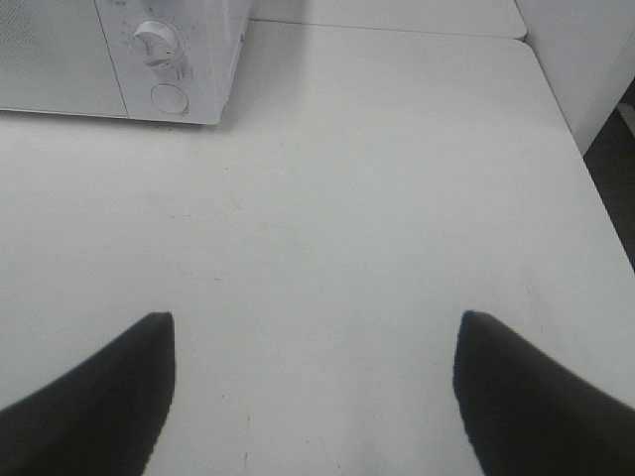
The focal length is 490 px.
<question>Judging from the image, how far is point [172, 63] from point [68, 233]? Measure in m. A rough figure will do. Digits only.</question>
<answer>0.18</answer>
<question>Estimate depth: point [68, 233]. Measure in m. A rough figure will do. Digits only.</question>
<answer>0.44</answer>
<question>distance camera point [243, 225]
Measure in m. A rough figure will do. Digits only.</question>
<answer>0.45</answer>
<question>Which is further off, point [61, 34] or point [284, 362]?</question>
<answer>point [61, 34]</answer>
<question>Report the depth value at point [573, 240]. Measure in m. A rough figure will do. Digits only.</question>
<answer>0.46</answer>
